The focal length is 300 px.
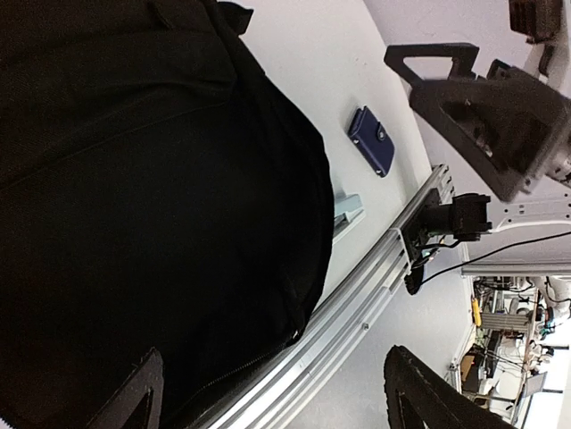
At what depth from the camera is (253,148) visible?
23.4cm

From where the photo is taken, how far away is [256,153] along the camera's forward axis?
235 millimetres

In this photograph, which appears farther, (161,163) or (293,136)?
(293,136)

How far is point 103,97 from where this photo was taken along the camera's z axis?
147 mm

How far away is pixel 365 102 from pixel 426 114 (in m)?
0.42

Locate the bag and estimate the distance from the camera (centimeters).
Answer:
(151,197), 17.5 centimeters

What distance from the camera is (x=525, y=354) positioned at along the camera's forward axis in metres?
1.83

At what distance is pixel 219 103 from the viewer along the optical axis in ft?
0.70

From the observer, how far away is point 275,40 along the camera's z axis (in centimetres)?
38.8

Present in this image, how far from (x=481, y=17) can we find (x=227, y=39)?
1.893 feet

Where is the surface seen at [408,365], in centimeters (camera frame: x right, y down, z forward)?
(3.8, 4.5, 7.5)

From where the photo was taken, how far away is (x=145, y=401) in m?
0.07

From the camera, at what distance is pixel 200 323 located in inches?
7.33

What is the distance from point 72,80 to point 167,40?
7.0 cm

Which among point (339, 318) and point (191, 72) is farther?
point (339, 318)

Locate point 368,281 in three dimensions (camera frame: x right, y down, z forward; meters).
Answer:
(0.141, 0.114, 0.453)

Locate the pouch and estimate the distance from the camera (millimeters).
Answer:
(371, 141), 479 millimeters

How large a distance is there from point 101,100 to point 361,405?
54.4 cm

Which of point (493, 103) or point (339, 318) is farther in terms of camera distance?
point (339, 318)
